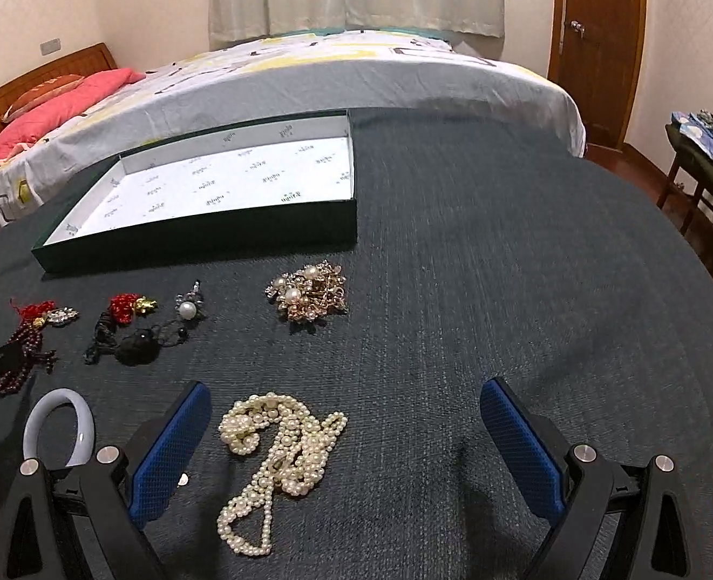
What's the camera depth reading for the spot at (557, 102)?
about 453 mm
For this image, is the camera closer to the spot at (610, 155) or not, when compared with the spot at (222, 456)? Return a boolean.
false
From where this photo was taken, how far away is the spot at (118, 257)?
about 225 mm
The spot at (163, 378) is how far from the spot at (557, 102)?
about 687 mm
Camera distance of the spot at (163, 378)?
about 159 mm
